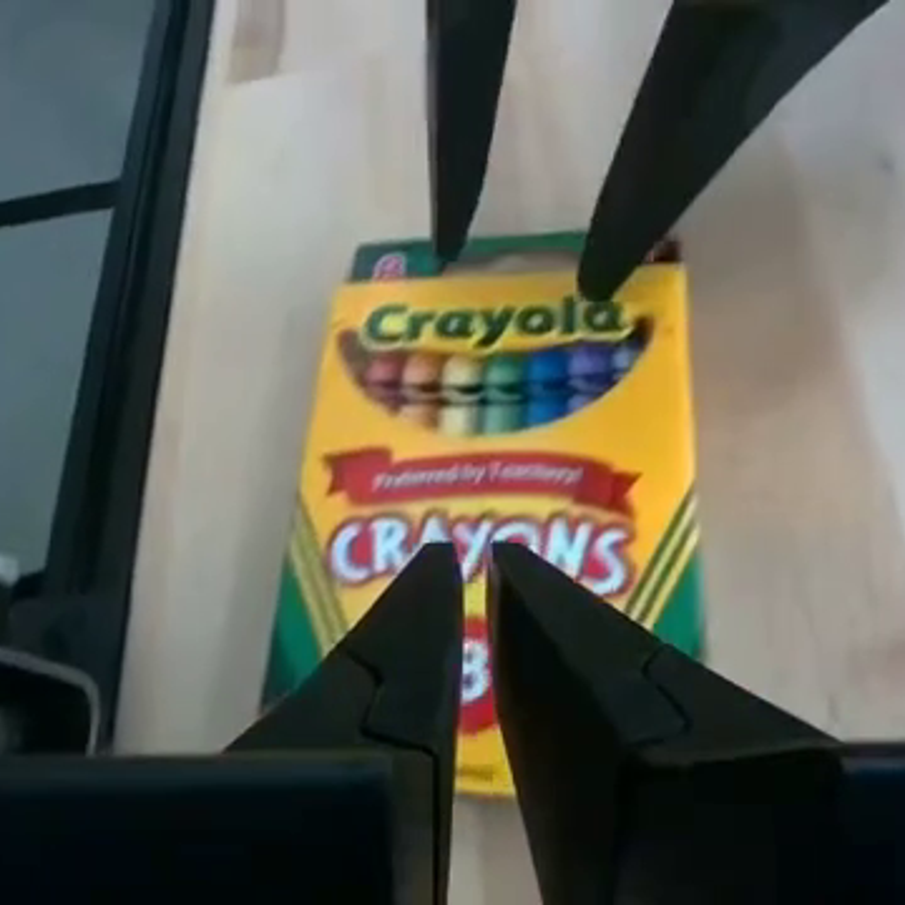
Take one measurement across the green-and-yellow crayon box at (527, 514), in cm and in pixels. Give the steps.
Real span ≈ 6.6 cm
Opposite edges: (301, 481), (696, 539)
Apparent span = √((696 − 301)² + (539 − 481)²) = 399 px
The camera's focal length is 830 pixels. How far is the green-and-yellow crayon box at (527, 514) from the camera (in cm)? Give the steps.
Depth = focal length × real span / apparent span = 830 × 6.6 / 399 = 13.7 cm
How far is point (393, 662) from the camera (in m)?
0.07
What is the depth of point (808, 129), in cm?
17.7
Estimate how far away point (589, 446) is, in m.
0.14
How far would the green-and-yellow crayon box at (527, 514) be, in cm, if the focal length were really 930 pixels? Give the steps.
Depth = focal length × real span / apparent span = 930 × 6.6 / 399 = 15.4 cm
